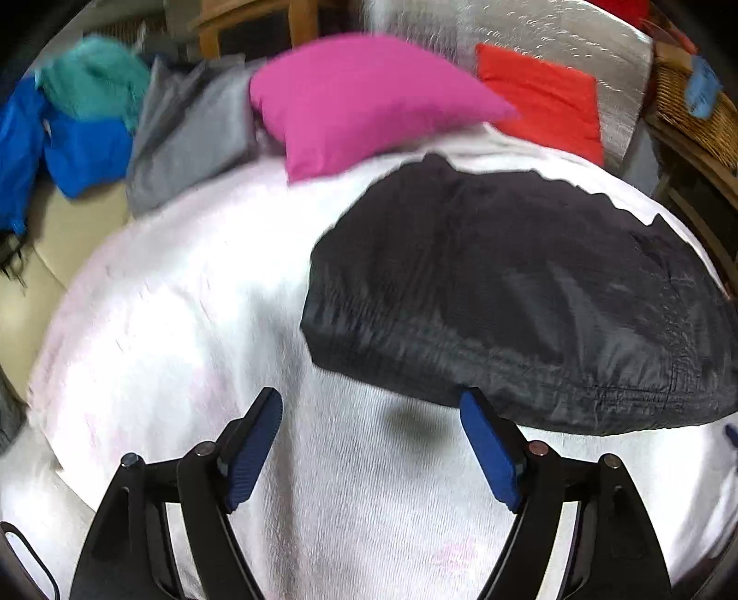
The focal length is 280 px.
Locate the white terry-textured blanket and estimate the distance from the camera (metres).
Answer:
(193, 323), 0.203 metres

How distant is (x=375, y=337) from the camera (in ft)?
0.441

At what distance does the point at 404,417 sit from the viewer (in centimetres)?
15.8

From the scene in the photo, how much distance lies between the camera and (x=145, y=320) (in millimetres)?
211

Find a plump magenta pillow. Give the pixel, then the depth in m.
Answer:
[364, 96], 0.299 m

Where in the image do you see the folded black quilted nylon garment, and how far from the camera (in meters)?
(517, 295), 0.134 meters

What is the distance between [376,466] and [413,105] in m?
0.412

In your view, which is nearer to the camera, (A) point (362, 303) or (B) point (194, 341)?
(A) point (362, 303)

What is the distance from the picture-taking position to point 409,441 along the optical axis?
150mm

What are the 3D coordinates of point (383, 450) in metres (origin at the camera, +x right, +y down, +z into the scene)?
(0.008, 0.076, 0.147)

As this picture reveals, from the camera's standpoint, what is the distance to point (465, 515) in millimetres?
122

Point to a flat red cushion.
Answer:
[544, 101]

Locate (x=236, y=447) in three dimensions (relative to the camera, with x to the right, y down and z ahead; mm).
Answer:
(-40, 40, 73)

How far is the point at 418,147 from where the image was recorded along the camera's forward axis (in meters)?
0.402

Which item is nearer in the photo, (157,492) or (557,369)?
(157,492)

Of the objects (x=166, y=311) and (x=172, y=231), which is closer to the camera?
(x=166, y=311)

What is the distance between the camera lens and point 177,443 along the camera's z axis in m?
0.148

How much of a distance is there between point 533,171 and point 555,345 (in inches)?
12.18

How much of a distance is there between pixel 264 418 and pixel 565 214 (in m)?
0.254

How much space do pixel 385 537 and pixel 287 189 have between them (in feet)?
1.194

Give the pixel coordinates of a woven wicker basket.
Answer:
(684,116)

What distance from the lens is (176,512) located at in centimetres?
12.1
